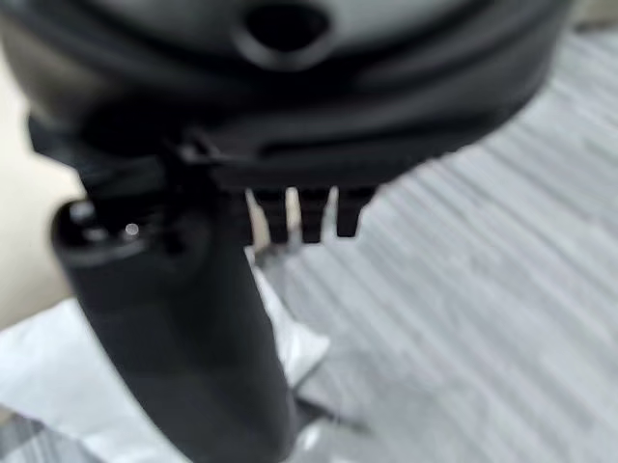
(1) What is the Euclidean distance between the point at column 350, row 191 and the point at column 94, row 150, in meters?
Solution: around 0.071 m
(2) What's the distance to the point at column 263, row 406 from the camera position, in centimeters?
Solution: around 11.5 cm
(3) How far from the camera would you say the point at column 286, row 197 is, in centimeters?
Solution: around 10.4 cm
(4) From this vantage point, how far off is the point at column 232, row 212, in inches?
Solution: around 3.6 in
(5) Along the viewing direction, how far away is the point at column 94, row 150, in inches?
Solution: around 2.6 in
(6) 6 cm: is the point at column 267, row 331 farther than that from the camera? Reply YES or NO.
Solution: YES
